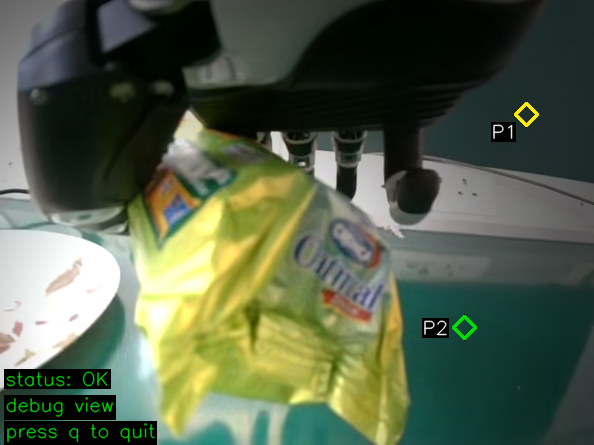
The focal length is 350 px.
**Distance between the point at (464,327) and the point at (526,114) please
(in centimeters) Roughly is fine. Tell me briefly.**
It comes to 43 cm.

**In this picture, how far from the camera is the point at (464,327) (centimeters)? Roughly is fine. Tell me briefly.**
That's 26 cm.

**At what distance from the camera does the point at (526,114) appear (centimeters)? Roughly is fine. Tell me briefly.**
Estimated at 51 cm.

